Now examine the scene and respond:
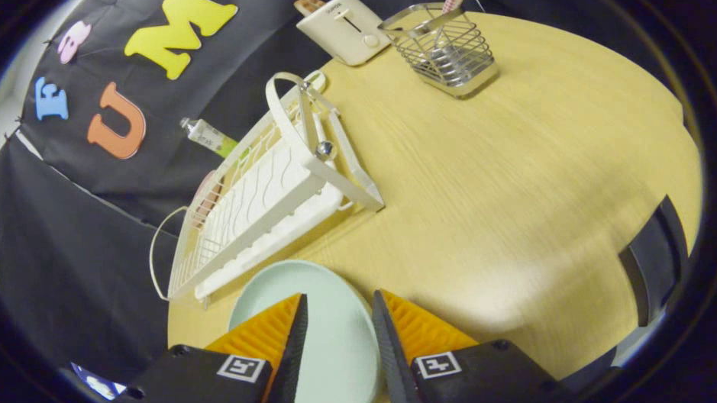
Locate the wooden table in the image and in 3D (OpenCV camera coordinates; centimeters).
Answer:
(517,208), at (10.3, 0.6, 13.4)

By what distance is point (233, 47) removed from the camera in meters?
0.531

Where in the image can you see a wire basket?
(444, 48)

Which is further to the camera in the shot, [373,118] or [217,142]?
[217,142]

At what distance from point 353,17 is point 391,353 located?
49.7cm

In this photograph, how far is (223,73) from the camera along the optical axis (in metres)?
0.585

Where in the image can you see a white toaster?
(344, 27)

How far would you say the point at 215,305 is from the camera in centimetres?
31.5

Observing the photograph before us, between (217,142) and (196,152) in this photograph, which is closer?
(217,142)

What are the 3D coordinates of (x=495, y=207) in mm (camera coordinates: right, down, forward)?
(91, 5, 145)

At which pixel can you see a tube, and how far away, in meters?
(211, 137), 0.496 meters

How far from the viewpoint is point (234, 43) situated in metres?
0.522

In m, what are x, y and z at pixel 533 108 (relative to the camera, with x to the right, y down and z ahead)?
(0.155, -0.091, 0.157)

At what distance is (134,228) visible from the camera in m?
0.713

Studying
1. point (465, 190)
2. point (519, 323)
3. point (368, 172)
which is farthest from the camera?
point (368, 172)

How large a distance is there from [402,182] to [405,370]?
172 millimetres

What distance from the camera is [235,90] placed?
0.641 metres

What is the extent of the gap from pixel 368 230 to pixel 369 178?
0.180ft

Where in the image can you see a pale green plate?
(334, 368)

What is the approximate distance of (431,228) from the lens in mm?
169

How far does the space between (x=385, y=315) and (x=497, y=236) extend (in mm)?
86

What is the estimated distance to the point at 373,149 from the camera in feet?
0.870

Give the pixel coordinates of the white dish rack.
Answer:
(272, 201)
